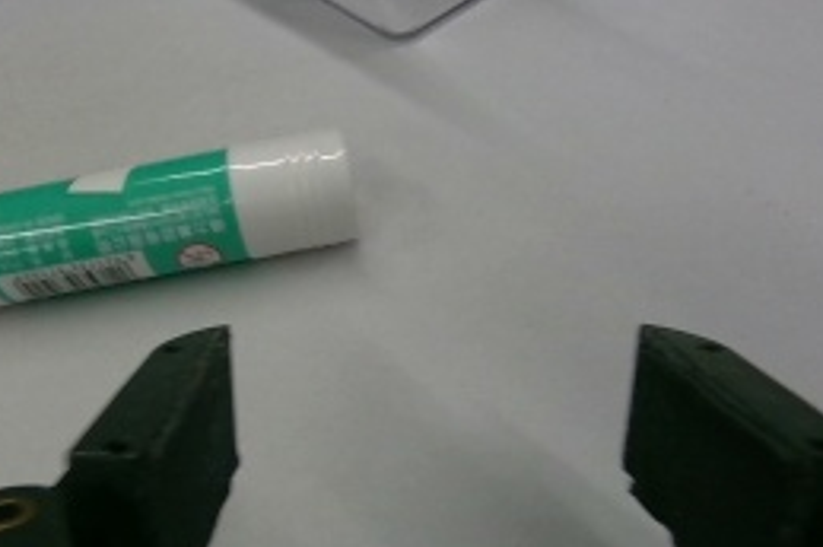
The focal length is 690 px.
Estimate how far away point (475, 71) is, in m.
0.197
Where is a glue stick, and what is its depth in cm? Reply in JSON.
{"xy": [131, 224], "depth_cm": 14.9}
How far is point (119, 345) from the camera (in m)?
0.155
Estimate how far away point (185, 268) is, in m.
0.160
